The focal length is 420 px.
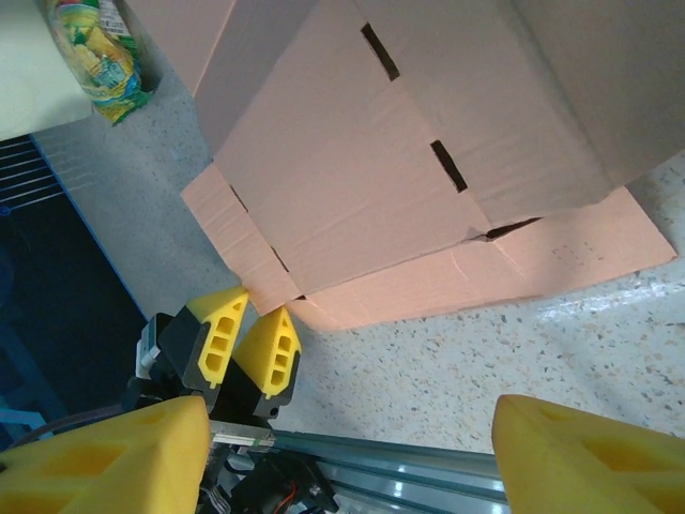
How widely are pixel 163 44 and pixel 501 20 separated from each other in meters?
0.206

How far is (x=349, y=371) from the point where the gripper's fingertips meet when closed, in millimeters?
218

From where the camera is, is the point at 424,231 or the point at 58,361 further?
the point at 58,361

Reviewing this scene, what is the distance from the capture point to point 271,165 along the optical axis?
0.708 ft

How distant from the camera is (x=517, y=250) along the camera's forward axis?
160 millimetres

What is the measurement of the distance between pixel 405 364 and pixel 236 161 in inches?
6.13

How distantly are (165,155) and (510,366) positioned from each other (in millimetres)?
319

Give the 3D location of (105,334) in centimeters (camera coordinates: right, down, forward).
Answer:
(-42.5, 13.0, 74.0)

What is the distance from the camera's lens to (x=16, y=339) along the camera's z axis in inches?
26.49

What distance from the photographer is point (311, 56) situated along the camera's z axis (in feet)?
0.531

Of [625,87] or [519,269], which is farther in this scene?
[519,269]

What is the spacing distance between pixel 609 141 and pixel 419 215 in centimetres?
7.2

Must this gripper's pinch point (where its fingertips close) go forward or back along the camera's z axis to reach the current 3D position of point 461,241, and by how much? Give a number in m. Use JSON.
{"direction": "forward", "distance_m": 0.070}

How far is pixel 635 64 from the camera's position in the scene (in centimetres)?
10.3

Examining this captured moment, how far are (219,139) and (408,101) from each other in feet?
0.440

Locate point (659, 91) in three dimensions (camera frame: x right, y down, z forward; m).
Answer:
(0.078, -0.042, 0.102)

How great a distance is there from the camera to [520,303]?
17.8 cm

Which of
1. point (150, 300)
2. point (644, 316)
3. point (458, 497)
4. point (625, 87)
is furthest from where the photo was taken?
point (150, 300)

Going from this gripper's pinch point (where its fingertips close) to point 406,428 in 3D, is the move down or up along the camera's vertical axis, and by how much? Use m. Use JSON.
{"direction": "down", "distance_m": 0.080}

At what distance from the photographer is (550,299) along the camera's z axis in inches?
6.57

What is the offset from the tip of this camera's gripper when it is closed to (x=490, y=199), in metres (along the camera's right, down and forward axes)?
(0.049, -0.056, 0.051)

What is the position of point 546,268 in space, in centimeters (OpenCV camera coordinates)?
(7.8, 0.3, 16.1)

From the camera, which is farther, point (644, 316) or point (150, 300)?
point (150, 300)

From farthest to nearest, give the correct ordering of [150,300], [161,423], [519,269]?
[150,300] → [519,269] → [161,423]

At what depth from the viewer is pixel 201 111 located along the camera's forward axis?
0.802 ft

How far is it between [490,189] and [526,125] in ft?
0.080

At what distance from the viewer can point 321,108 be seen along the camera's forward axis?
173 mm
